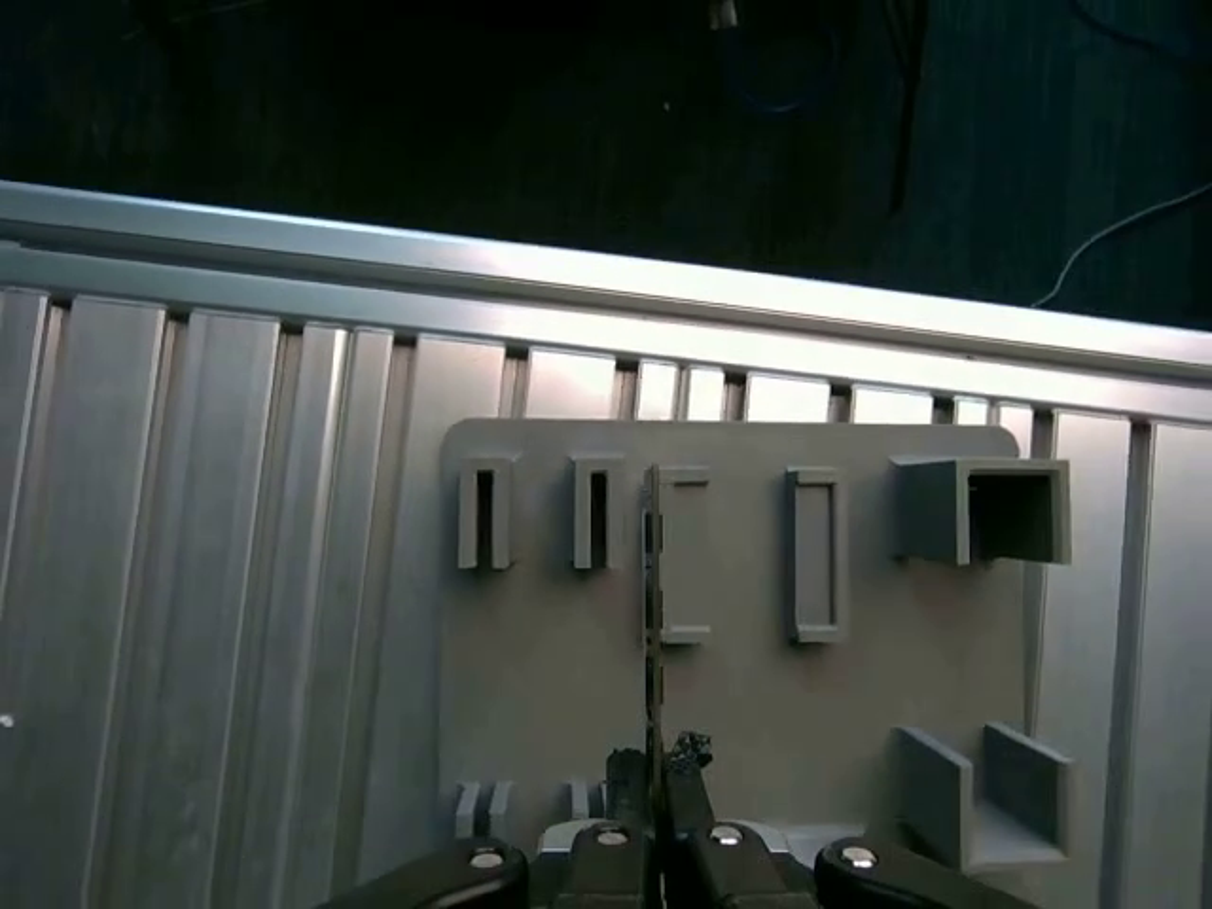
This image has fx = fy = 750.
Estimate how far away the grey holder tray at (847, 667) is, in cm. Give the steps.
Actual span ≈ 20.7 cm
Opposite edges: (441, 640), (1022, 648)
Apparent span = √((1022 - 441)² + (648 - 640)²) = 581 px
Distance = focal length × actual span / apparent span = 750 × 20.7 / 581 = 26.7 cm
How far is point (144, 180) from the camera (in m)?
1.073
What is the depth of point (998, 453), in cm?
27.4
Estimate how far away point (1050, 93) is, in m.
1.177
